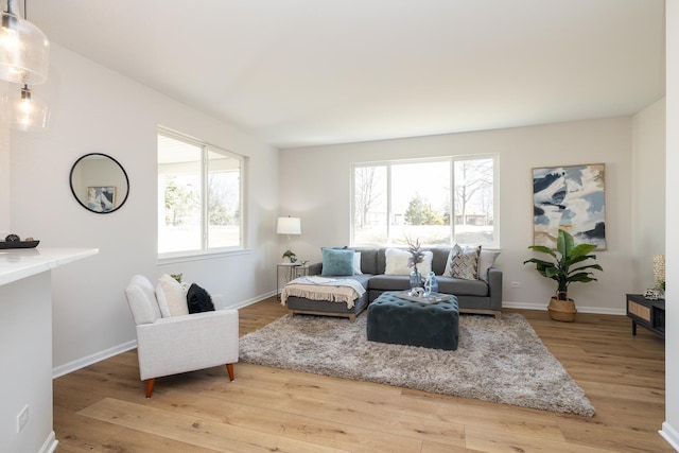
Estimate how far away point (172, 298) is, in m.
2.68
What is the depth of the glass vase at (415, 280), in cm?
374.6
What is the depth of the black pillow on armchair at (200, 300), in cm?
270.9
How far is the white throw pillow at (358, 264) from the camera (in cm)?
532.4
